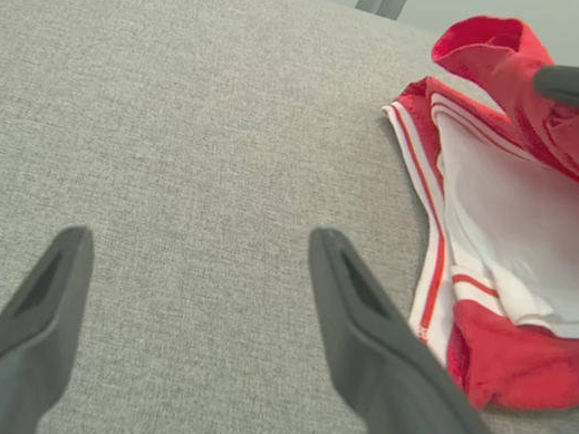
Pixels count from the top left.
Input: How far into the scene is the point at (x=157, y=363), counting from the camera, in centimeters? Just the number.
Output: 18.2
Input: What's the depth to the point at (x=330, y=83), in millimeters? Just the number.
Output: 340
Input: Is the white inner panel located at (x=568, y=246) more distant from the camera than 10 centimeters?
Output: yes
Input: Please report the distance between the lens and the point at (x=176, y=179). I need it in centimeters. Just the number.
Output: 23.7
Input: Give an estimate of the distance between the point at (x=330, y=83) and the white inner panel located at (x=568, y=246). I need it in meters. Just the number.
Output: 0.156
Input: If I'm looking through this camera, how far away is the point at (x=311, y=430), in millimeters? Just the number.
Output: 190
